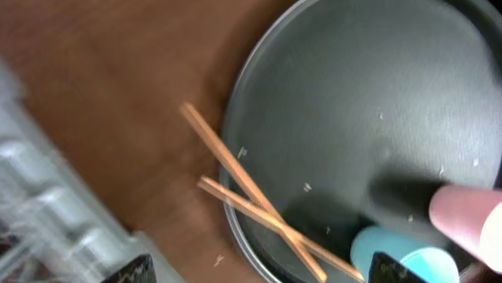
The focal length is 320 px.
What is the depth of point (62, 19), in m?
0.263
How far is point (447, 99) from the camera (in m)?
0.355
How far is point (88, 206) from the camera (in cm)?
25.8
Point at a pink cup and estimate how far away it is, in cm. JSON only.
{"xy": [494, 221], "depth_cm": 29.1}
